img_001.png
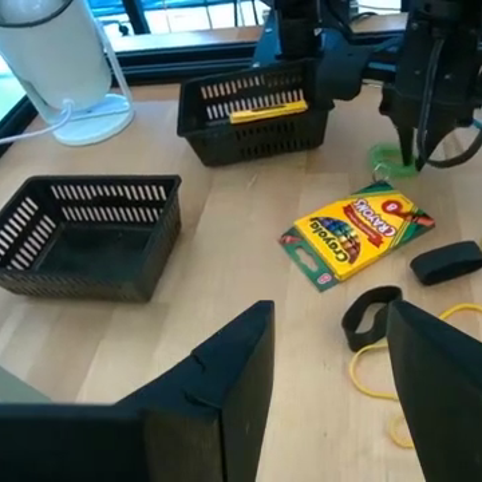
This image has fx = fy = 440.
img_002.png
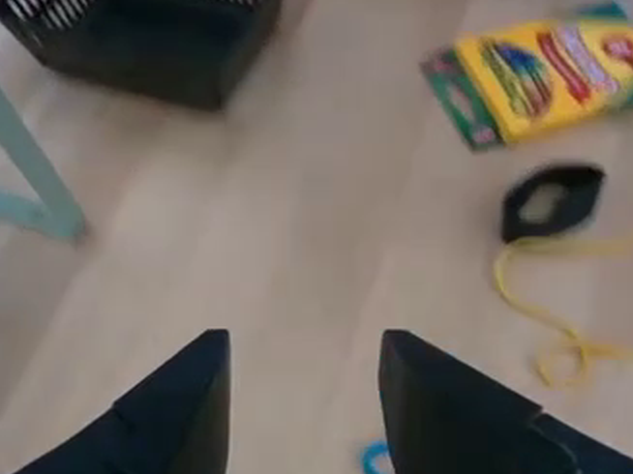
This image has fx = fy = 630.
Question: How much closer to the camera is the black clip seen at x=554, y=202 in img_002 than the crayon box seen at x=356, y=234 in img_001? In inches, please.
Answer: 3 in

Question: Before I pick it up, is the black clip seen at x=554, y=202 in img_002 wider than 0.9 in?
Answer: yes

